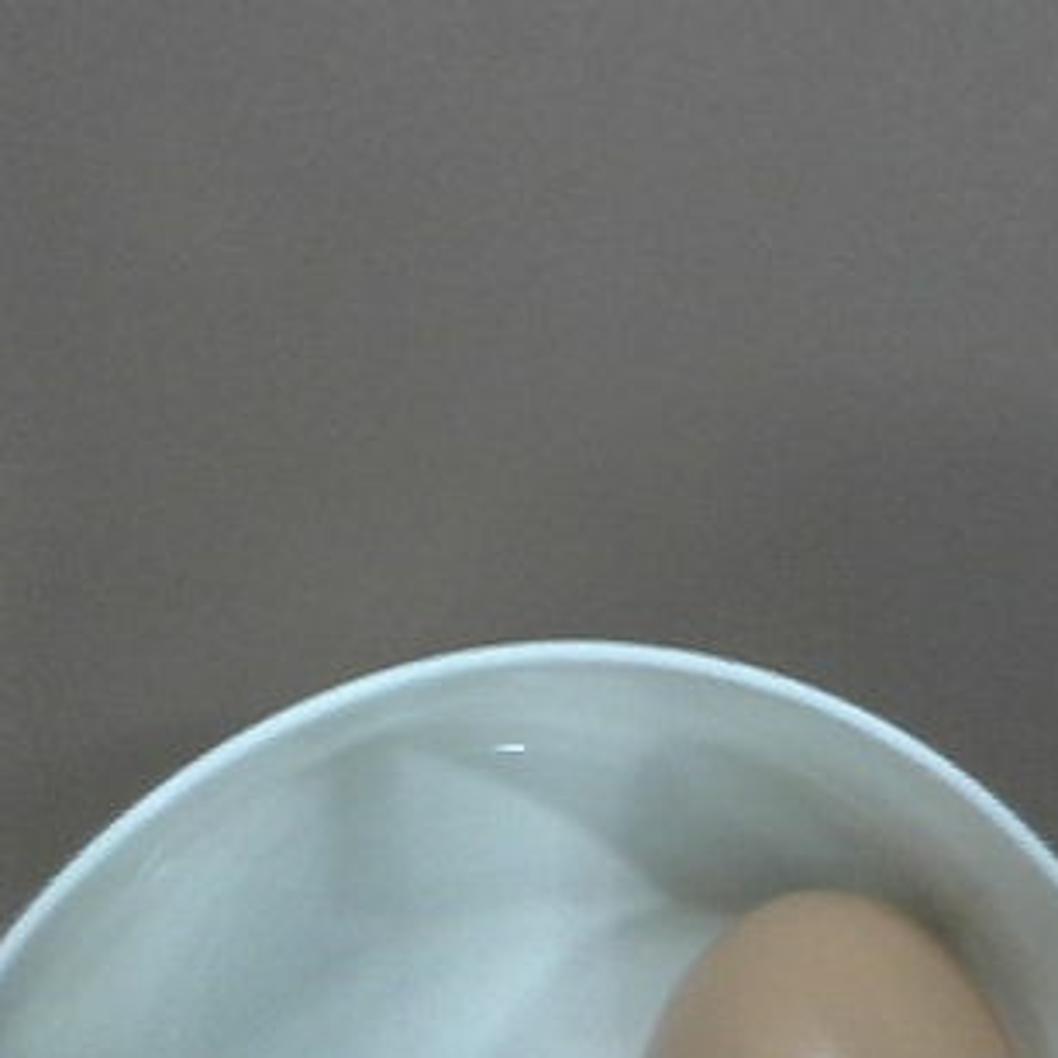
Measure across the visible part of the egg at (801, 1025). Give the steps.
Real size ≈ 3.4 cm
Opposite edges: (659, 1025), (997, 1025)
Apparent size = 997 − 659 = 338 px
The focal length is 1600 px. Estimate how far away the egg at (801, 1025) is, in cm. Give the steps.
Distance = focal length × real size ÷ apparent size = 1600 × 3.4 ÷ 338 = 16.1 cm
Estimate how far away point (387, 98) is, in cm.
19.2
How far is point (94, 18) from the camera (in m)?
0.19
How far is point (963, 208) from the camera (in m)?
0.20
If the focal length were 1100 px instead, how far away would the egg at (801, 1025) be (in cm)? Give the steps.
Distance = focal length × real size ÷ apparent size = 1100 × 3.4 ÷ 338 = 11.1 cm
